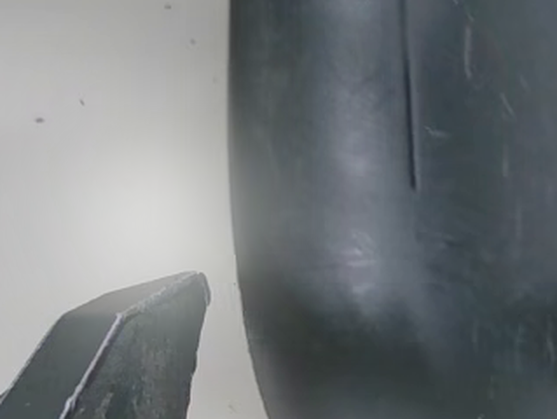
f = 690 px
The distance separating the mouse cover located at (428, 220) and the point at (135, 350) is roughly 4.1 cm.
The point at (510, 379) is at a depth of 8.6 cm.
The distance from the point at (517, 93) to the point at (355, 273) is 3.4 cm.
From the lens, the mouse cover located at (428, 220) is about 9.1 cm away.
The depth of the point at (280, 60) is 10.6 cm.
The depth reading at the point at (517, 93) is 9.4 cm.
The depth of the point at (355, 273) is 9.2 cm.
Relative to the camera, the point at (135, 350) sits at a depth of 7.8 cm.
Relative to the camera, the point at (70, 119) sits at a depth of 14.2 cm.
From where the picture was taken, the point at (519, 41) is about 9.6 cm away.
